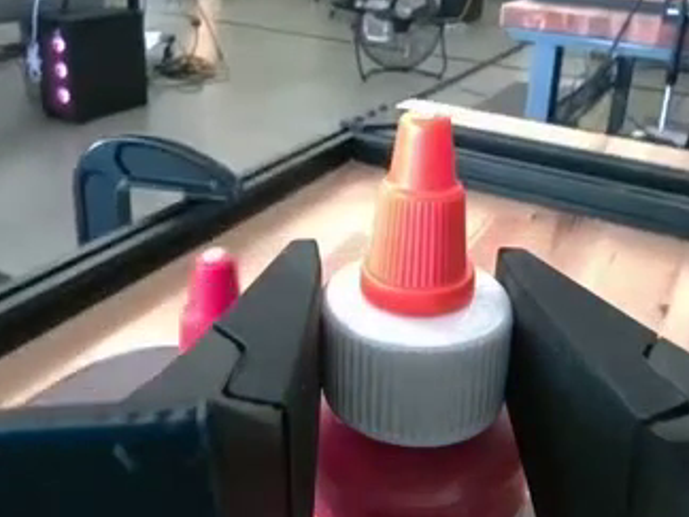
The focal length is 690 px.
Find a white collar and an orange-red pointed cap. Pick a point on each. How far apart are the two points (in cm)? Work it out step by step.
White collar: at (417, 360), depth ≈ 8.5 cm
Orange-red pointed cap: at (419, 232), depth ≈ 8.9 cm
Offset in the image plane ≈ 1.5 cm
Depth offset = 8.9 − 8.5 = 0.4 cm
Total distance = √(offset in the image plane² + depth offset²) = √(1.5² + 0.4²) = 1.6 cm
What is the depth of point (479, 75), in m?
4.238
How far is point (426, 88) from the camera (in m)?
3.947
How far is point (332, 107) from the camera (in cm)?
359.6
